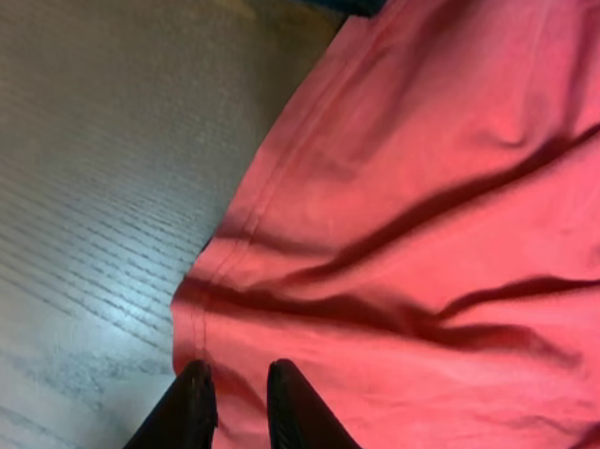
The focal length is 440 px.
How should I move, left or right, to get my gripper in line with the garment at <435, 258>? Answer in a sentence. To line up with the garment at <435, 258>, the gripper must shift right.
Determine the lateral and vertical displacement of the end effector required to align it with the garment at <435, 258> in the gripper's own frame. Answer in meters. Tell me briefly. Go 0.105 meters right and 0.048 meters down.
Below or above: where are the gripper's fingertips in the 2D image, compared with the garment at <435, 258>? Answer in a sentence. In the 2D image, the gripper's fingertips are below the garment at <435, 258>.
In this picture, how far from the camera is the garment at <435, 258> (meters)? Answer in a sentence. The estimated depth of the garment at <435, 258> from the camera is 0.237 meters.
